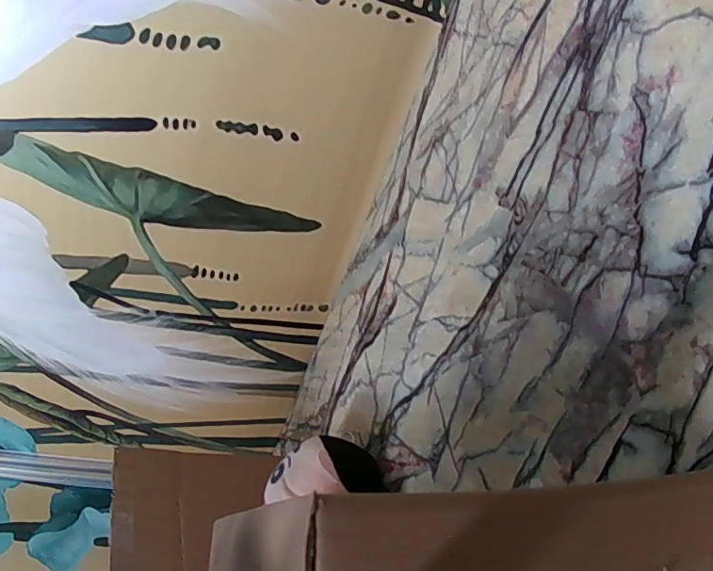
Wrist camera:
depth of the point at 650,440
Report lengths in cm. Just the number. 25.8
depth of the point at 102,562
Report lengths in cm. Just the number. 83.8
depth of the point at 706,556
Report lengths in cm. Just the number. 18.4
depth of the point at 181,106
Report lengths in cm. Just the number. 56.2
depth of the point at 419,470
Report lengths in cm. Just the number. 47.0
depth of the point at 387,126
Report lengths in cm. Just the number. 61.7
